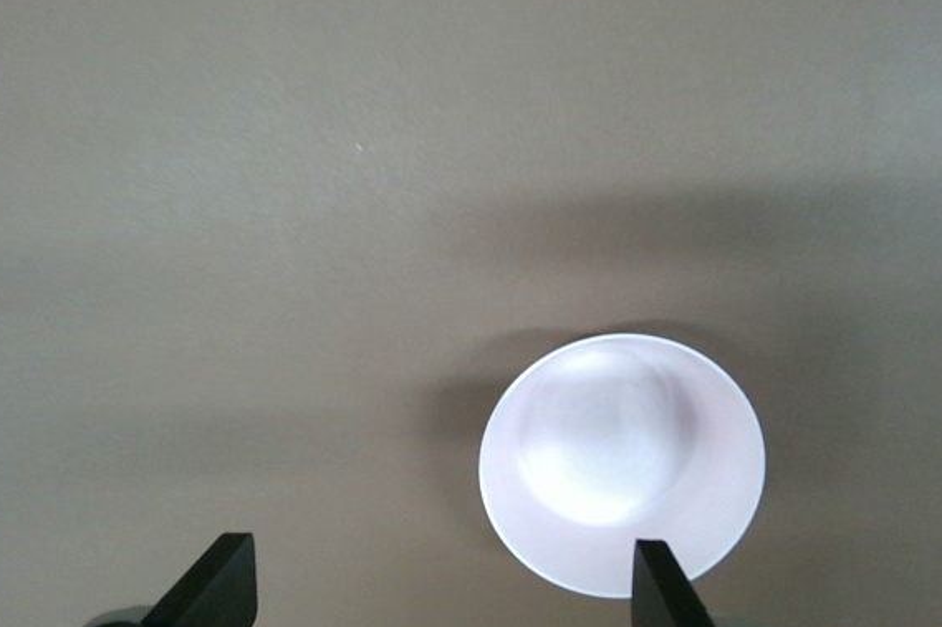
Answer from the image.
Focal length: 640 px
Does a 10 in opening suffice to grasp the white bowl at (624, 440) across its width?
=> yes
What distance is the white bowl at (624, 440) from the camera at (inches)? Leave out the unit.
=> 12.3
